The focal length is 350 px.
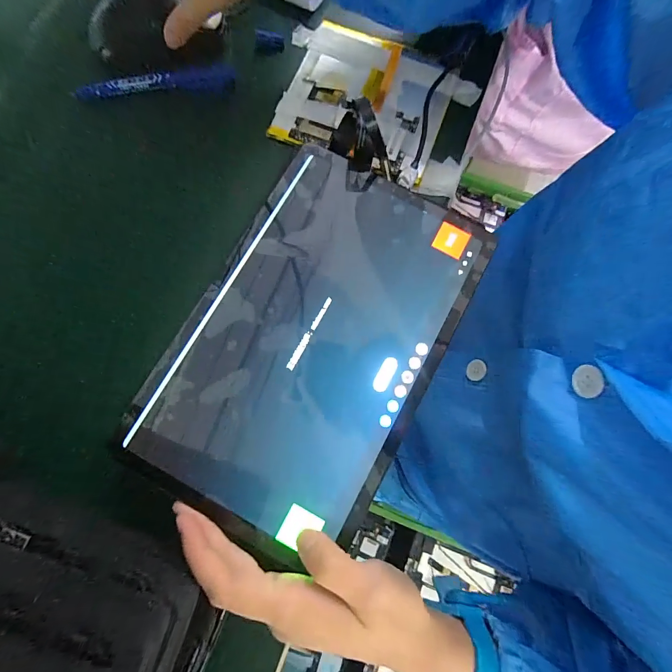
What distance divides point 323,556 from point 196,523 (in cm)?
6.9

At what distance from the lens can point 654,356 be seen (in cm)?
17.9

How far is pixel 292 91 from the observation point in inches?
11.40

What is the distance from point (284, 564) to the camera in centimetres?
19.5

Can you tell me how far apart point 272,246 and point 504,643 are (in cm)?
28.3

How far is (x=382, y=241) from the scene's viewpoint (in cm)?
23.9

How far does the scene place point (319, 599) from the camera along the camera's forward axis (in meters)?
0.17

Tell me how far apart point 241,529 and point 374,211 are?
0.714ft

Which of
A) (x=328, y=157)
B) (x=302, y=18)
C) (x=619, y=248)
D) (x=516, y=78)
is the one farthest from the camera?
(x=516, y=78)

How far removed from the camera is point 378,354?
222mm

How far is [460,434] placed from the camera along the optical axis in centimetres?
31.9

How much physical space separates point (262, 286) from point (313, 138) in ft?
0.46

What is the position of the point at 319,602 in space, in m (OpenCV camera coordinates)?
(-0.008, 0.127, 0.165)

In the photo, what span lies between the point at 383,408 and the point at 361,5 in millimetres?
298

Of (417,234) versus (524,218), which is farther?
(524,218)

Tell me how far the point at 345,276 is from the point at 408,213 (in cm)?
6.4

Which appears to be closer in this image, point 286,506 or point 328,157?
point 286,506

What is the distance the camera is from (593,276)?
0.733 feet

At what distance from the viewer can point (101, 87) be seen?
0.28m

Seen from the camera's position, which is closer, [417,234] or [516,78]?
[417,234]

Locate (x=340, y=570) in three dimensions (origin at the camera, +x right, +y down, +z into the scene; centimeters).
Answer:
(0.2, 11.4, 16.8)

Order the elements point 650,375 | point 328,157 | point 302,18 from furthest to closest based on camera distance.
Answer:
point 302,18 → point 328,157 → point 650,375

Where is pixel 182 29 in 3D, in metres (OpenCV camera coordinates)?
(-0.117, -0.234, 0.264)
